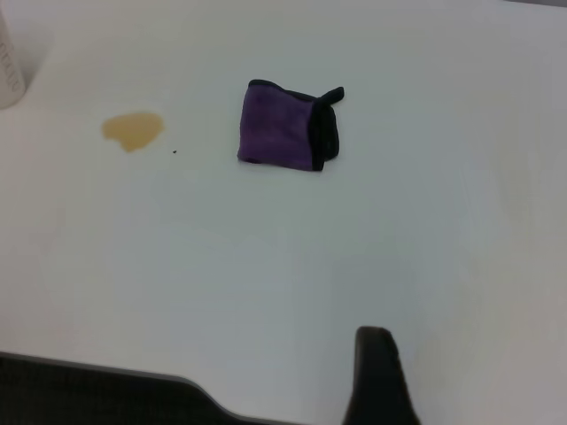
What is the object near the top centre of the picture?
A folded cloth.

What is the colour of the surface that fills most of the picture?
The surface is a pale whitish grey.

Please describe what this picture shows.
The picture shows a pale tabletop with a folded dark cloth and a yellowish-brown spill on it, with part of a white object at the left edge and dark gripper parts at the bottom.

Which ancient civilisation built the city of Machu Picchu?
Machu Picchu was built by the Inca civilisation.

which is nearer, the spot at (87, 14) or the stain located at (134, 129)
The stain located at (134, 129).

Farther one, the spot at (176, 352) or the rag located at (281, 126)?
The rag located at (281, 126).

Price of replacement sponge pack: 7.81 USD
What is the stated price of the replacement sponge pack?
The stated price is 7.81 USD.

